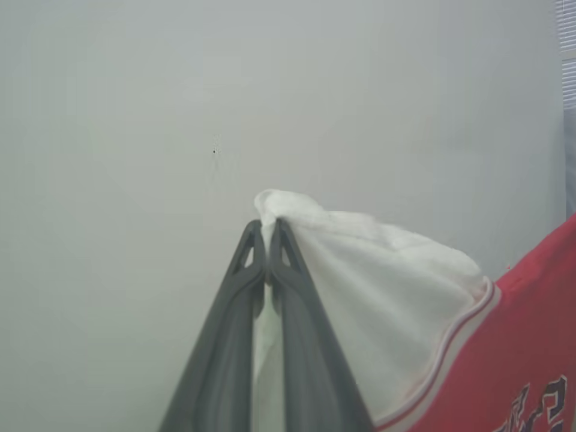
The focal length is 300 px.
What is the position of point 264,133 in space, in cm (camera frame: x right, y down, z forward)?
(-4.2, -15.4, 54.0)

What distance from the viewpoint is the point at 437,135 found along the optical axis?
683mm

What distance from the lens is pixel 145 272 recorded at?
49.7cm

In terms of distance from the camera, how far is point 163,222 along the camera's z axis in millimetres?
497

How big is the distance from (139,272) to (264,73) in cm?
41.3

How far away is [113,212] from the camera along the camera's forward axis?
0.465 meters

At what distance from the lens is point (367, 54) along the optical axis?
59.6 centimetres

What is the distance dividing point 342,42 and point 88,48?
44.8cm

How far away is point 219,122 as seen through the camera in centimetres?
50.7

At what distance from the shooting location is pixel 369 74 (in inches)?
23.71

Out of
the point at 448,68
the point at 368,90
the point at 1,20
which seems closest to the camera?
the point at 1,20

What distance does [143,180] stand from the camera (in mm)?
476

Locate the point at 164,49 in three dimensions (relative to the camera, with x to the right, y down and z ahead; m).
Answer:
(-0.200, -0.272, 0.460)

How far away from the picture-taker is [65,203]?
0.441 m

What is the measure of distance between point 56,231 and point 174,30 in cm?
37.3

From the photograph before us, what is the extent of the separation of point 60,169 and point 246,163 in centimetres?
29.6

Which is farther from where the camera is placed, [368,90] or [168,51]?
[368,90]

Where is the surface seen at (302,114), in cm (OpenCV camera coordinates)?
(2.9, -19.5, 56.0)

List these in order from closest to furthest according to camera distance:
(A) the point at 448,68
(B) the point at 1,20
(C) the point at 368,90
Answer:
(B) the point at 1,20 → (C) the point at 368,90 → (A) the point at 448,68

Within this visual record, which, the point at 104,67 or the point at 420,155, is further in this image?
the point at 420,155

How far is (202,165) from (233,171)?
0.179ft

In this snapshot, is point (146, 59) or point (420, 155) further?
point (420, 155)

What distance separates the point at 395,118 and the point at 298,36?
0.882 ft
